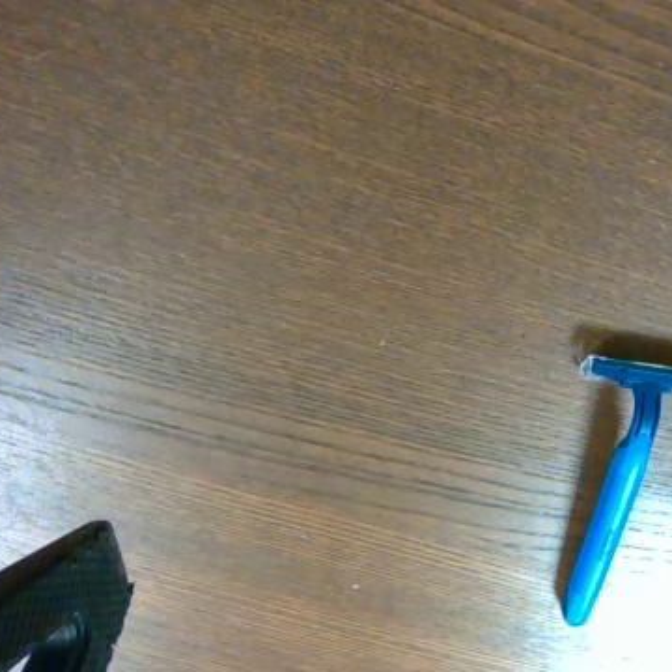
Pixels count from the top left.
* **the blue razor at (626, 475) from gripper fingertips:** 13.7 cm
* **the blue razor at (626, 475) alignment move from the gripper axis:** 7.2 cm right, 6.4 cm down
